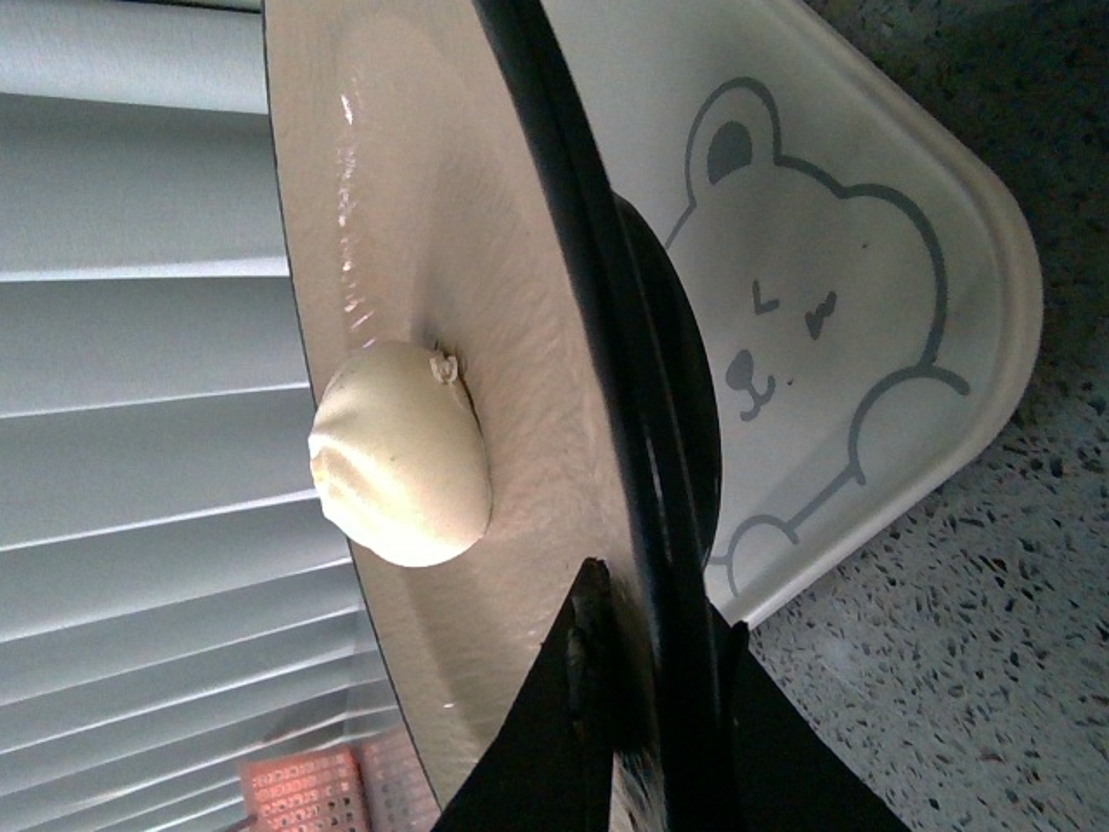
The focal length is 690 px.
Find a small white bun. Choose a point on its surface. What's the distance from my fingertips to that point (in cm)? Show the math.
Where the fingertips would meet: pixel (609, 580), depth ≈ 10.0 cm
Small white bun: pixel (394, 442), depth ≈ 15.6 cm
Forward = object depth − fingertip depth = 15.6 − 10.0 = 5.6 cm
Right of the fingertips ≈ -4.4 cm
Down from the fingertips ≈ -1.8 cm
Total distance = √(forward² + right² + down²) = √(5.6² + (-4.4)² + (-1.8)²) = 7.3 cm
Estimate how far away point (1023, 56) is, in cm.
10.5
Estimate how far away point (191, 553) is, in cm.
67.6
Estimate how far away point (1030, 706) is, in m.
0.12
